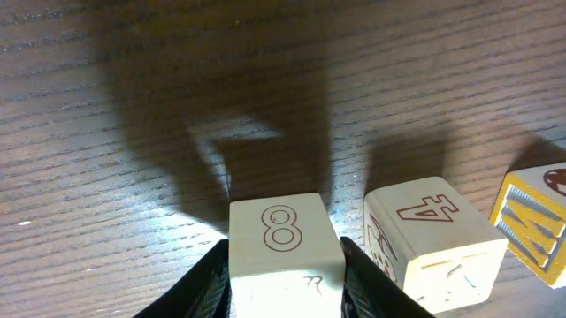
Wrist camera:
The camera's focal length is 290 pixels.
up/down move to align with the yellow-topped block @ <527, 216> (tool frame): up by 0.4 inches
side offset the yellow-topped block @ <527, 216>: right by 3.5 inches
the yellow-topped block @ <527, 216> distance along gripper axis: 0.5 inches
